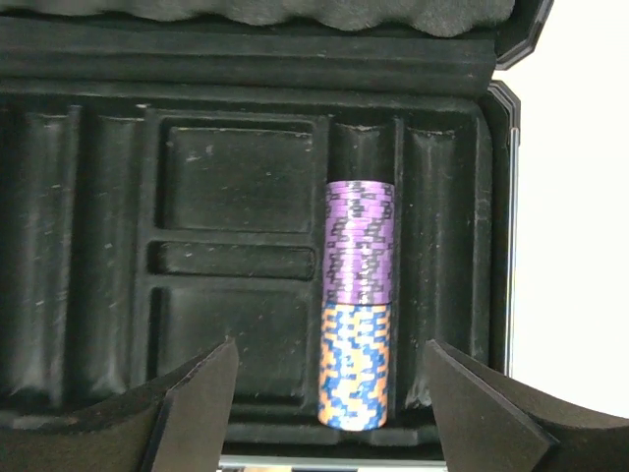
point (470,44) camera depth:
8.6 inches
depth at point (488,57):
8.5 inches
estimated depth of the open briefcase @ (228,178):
10.8 inches
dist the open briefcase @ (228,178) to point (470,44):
6.3 inches
